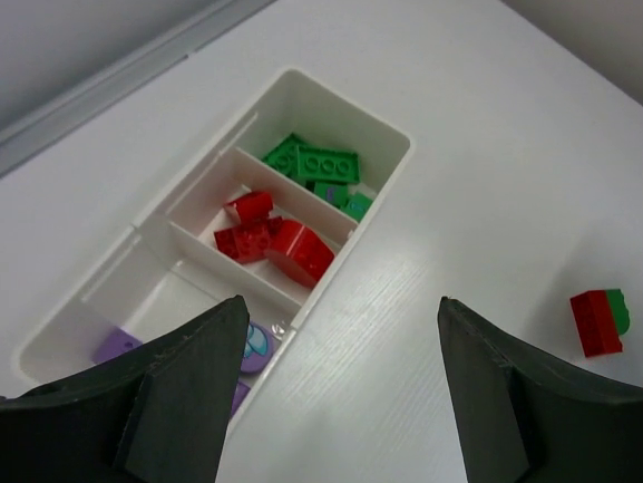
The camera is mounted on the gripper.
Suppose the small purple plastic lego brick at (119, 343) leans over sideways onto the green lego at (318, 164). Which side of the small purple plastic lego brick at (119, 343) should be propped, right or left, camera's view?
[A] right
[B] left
[A]

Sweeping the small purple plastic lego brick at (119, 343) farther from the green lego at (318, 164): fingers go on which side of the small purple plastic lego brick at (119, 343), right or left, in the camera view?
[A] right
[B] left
[A]

